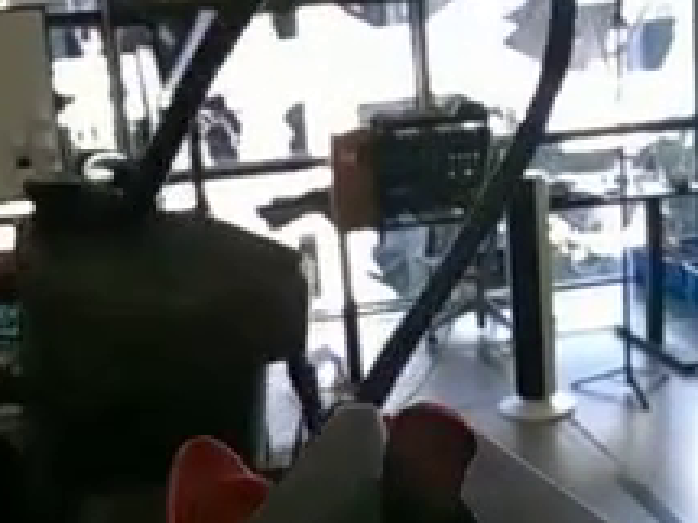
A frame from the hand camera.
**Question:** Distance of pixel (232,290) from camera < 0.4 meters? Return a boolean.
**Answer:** true

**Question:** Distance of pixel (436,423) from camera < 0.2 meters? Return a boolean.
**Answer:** true

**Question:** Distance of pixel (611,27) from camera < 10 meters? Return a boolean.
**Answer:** true

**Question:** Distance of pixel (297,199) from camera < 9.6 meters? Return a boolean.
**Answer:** true

